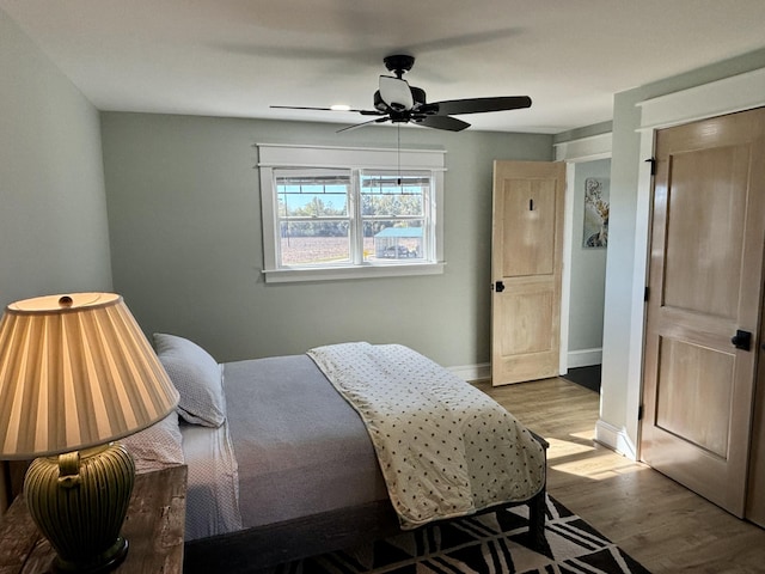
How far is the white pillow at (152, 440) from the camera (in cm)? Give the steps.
Endpoints: (120, 444), (177, 413)
True size: about 24.0 cm
Size in the image = sqrt((177 - 120)^2 + (444 - 413)^2) = 65 px
Focal length: about 490 px
Distance from the camera = focal length * true size / size in the image = 490 * 24.0 / 65 = 180.9 cm
